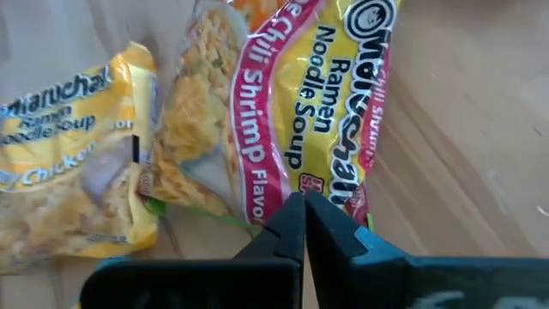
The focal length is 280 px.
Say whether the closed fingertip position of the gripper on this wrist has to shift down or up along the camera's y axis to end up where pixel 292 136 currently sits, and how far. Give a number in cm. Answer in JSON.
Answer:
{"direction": "up", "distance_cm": 2.6}

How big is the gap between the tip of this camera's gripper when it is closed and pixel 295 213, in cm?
2.8

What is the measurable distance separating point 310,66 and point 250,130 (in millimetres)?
38

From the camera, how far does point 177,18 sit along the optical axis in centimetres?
19.3

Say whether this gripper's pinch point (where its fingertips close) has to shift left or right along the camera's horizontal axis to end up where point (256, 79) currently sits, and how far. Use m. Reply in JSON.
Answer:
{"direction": "left", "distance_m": 0.021}

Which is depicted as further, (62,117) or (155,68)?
(155,68)

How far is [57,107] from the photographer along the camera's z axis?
0.531ft

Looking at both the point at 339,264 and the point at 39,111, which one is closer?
the point at 339,264

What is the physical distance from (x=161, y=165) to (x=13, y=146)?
0.106m

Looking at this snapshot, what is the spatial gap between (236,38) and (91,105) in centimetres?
9.5

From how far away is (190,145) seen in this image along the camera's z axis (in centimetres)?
12.2

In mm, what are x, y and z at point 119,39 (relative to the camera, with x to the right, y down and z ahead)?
(-119, -85, 205)

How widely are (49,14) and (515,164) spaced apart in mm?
347

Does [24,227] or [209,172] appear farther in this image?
[24,227]

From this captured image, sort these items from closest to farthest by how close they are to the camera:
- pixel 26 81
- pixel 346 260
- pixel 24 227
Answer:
pixel 346 260, pixel 24 227, pixel 26 81

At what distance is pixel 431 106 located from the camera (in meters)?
0.132

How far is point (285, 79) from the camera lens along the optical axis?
0.118 meters

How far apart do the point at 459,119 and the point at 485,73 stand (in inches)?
1.01

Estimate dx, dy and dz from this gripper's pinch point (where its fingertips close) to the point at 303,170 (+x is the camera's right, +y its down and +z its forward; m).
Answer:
(-0.001, -0.012, 0.002)

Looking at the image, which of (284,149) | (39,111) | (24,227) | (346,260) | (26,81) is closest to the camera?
(346,260)

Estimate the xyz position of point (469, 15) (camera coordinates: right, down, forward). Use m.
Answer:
(0.095, -0.070, 0.137)

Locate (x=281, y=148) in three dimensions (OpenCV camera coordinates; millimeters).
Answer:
(1, -2, 113)

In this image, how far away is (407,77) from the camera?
0.139 metres

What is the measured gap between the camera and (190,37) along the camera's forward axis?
134mm

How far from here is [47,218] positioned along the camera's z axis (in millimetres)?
138

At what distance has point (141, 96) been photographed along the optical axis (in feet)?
0.523

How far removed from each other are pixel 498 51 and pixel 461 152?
0.173 ft
